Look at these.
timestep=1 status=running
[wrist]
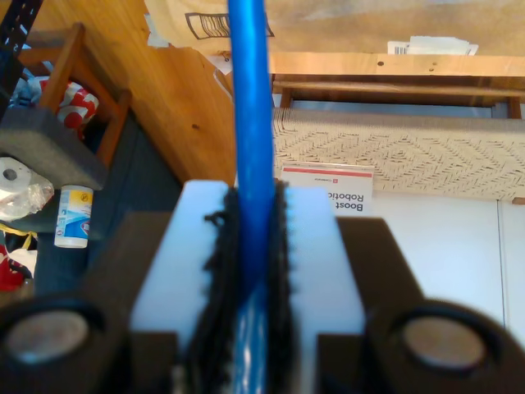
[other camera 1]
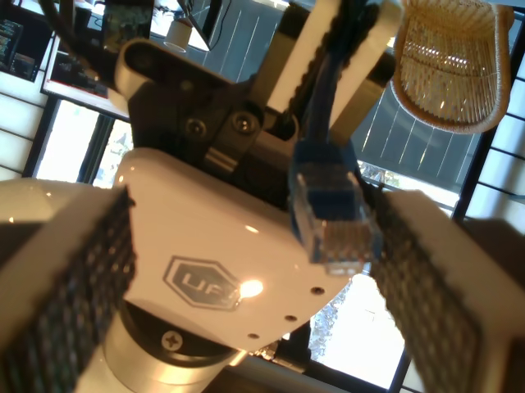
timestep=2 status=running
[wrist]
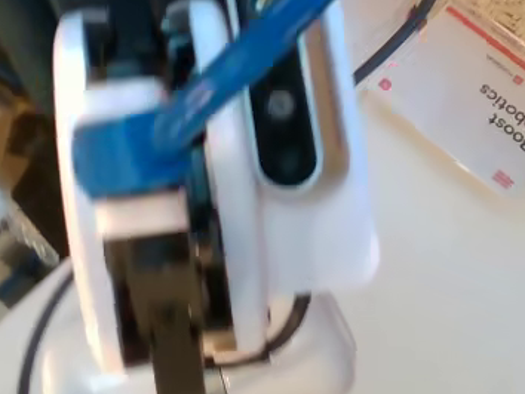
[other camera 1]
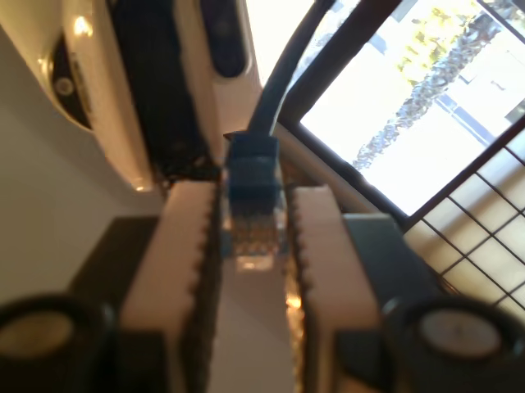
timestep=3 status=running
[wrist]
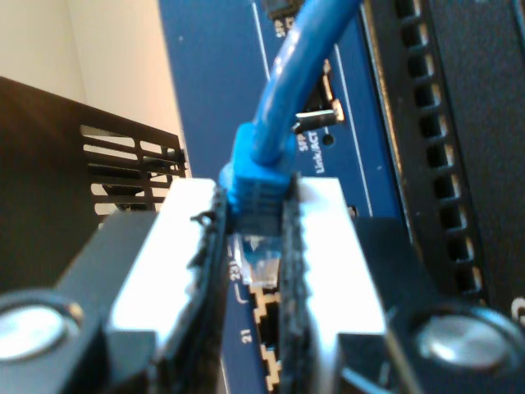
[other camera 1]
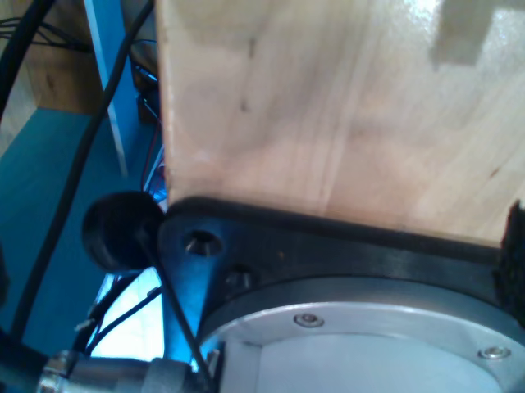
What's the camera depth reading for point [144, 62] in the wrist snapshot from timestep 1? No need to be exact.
1.9 m
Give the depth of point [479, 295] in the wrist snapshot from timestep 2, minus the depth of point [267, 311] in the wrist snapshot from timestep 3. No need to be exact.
1.4 m
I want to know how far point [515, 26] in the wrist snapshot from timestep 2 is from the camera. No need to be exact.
1.5 m
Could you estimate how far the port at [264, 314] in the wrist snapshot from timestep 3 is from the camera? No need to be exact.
0.1 m
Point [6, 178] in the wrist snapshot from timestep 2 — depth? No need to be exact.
4.4 m
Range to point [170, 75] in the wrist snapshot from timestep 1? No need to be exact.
1.9 m
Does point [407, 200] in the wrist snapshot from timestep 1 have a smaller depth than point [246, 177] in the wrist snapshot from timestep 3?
Nope
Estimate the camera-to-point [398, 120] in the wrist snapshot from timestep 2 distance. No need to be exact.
1.6 m
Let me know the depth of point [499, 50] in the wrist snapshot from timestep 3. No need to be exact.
0.1 m
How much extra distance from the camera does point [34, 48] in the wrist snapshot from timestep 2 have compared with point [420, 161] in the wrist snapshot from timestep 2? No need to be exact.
0.6 m
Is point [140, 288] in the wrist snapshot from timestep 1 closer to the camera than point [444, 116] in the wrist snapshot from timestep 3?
Yep
